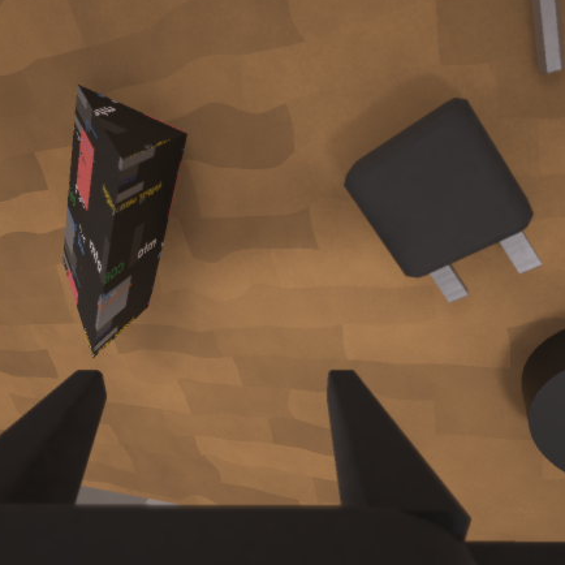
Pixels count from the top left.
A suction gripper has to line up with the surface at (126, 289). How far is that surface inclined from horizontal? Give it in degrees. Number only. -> 90
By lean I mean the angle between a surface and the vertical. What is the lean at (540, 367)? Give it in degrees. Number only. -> 0
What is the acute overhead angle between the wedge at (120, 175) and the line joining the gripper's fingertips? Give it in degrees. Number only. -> 72
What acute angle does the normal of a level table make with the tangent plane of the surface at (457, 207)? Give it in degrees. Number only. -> 90
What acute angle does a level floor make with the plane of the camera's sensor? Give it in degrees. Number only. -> 34
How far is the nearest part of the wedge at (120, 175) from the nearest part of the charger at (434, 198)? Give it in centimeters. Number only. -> 6
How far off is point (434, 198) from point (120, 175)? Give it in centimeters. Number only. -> 9
